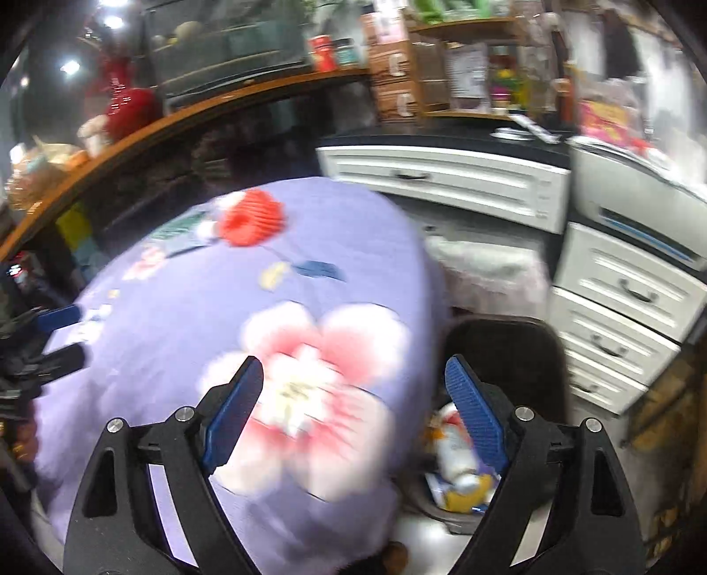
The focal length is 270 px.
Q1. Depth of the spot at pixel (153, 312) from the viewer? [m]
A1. about 0.279 metres

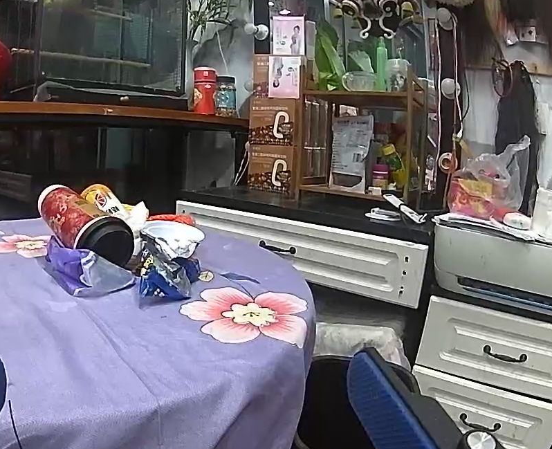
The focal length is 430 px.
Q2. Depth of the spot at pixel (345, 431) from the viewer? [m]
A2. about 0.756 metres

